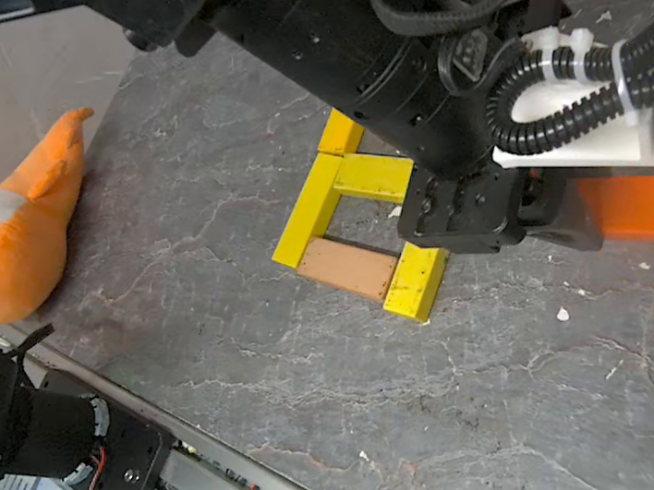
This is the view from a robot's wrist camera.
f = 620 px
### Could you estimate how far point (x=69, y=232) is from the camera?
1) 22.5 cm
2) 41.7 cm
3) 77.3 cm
3) 77.3 cm

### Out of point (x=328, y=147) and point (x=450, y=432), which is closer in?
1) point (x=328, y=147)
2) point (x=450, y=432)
2) point (x=450, y=432)

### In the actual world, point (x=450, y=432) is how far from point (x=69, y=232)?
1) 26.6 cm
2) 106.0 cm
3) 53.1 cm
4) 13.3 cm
3) 53.1 cm

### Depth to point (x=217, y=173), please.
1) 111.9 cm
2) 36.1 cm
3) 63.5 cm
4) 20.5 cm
3) 63.5 cm

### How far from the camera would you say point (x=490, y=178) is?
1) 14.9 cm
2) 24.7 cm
2) 24.7 cm

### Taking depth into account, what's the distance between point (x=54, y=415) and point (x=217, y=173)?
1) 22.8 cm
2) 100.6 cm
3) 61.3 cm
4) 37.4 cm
1) 22.8 cm

